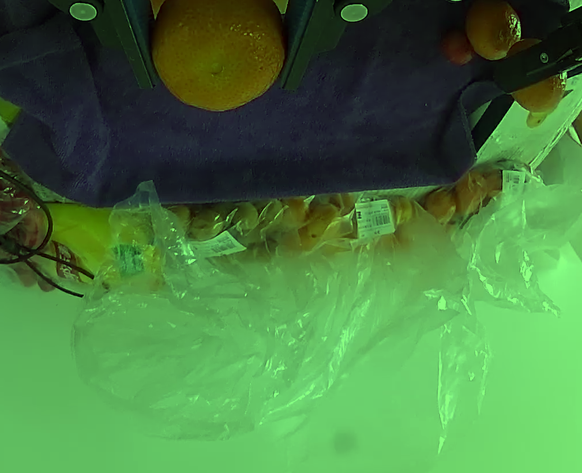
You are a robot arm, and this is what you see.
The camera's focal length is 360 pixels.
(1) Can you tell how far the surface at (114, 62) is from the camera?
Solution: 0.164 m.
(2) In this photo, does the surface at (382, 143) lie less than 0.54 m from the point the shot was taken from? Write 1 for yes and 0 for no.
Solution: 1
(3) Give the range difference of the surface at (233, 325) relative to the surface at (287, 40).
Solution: 0.142 m.
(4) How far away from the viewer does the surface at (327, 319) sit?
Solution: 0.282 m.
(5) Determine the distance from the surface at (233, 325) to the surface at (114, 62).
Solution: 0.181 m.
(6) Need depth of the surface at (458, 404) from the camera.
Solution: 0.227 m.
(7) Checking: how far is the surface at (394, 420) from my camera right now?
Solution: 0.306 m.
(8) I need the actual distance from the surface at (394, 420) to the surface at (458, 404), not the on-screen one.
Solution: 0.097 m.
